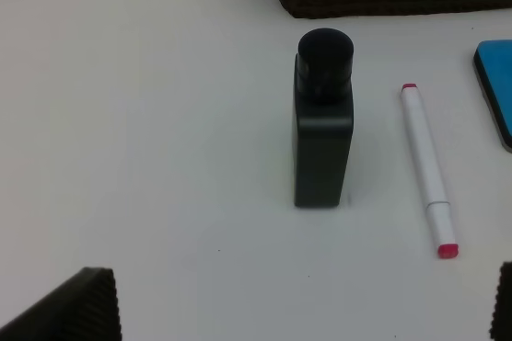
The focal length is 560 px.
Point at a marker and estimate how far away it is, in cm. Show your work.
Location: (428, 169)
Endpoints: (417, 174), (439, 168)
Size in pixels = sqrt((439 - 417)**2 + (174 - 168)**2) = 23 px
Real size ~ 1.7 cm
Depth = focal length * real size / size in pixels = 560 * 1.7 / 23 = 41.4 cm
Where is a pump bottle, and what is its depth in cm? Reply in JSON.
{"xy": [322, 132], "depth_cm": 33.3}
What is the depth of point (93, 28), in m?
0.517
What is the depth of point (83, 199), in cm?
41.3
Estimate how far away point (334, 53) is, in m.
0.317
